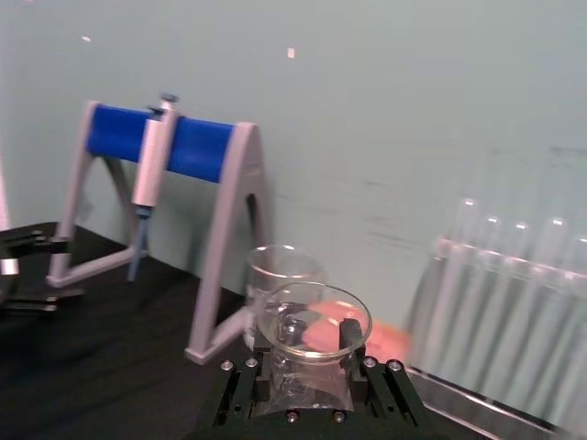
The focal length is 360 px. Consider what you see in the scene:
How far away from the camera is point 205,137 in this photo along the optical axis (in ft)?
1.38

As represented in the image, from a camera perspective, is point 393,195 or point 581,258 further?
point 393,195

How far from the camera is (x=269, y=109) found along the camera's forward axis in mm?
479

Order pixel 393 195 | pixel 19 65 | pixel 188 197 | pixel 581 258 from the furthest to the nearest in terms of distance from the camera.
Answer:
pixel 19 65 > pixel 188 197 > pixel 393 195 > pixel 581 258

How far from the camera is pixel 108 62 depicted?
0.61 m

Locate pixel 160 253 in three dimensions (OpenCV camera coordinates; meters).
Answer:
(-0.237, 0.060, 0.652)

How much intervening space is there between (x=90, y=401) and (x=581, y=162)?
51.3 cm

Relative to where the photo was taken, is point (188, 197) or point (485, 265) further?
point (188, 197)

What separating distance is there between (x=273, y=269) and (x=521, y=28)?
0.37m

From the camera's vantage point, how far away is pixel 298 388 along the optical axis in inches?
5.59

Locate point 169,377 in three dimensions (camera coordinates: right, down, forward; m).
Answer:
(-0.133, 0.172, 0.392)

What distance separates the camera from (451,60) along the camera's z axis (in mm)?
359

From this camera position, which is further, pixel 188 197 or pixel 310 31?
pixel 188 197

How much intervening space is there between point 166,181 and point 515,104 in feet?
1.65

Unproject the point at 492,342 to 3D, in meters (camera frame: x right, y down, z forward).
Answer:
(0.223, 0.136, 0.398)

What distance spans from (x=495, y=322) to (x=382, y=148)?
9.00 inches

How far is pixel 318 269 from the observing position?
43.6 cm

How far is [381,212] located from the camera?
0.43 meters

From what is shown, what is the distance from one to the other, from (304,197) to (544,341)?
311 millimetres

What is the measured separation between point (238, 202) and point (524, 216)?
296 millimetres

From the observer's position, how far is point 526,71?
13.01 inches

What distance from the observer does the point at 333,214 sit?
18.30 inches

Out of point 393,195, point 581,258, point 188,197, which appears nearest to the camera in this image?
point 581,258
